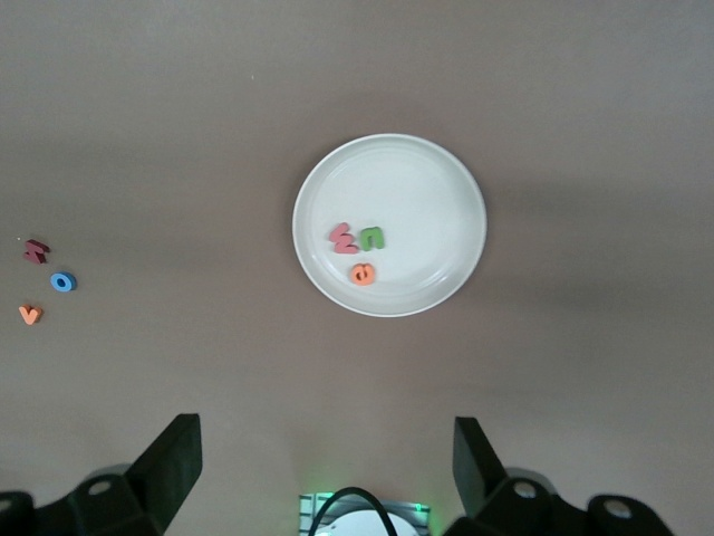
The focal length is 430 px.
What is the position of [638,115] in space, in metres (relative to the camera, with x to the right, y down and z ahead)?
(0.266, -0.147, 0.407)

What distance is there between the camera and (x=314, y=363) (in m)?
0.547

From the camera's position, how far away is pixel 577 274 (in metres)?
0.474

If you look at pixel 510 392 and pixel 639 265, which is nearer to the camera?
pixel 639 265

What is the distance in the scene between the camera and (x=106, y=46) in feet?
1.359

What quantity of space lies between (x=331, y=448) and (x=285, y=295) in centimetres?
24.3

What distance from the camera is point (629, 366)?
1.690 ft

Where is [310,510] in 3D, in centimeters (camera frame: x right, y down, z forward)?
(-7.5, 36.8, 65.5)

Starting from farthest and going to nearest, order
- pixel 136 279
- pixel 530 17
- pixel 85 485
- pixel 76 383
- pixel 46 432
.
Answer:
pixel 46 432 → pixel 76 383 → pixel 136 279 → pixel 530 17 → pixel 85 485

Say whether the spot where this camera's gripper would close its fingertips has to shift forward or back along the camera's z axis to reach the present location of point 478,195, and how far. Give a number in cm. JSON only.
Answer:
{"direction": "forward", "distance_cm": 26.0}

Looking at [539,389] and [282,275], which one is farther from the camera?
[539,389]

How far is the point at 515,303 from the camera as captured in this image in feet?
1.616

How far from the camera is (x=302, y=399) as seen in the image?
570mm

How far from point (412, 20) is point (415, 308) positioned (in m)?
0.286

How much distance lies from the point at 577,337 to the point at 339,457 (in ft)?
1.161

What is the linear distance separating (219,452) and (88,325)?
0.251 metres

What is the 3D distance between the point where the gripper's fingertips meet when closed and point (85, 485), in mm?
82

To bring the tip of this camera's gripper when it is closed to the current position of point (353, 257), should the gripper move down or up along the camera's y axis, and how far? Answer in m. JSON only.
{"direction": "up", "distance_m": 0.073}

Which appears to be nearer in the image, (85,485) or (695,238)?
(85,485)

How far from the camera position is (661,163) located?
42.3 cm

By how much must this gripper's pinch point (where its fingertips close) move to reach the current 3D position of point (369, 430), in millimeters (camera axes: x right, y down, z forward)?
(24, 158, 420)

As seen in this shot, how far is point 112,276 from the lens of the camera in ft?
1.691

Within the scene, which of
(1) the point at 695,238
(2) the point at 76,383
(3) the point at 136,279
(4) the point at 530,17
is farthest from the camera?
(2) the point at 76,383

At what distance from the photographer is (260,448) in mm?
611

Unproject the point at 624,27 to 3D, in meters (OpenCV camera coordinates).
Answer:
(0.235, -0.216, 0.381)

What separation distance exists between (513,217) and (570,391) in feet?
0.801

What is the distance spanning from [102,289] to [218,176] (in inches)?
8.46
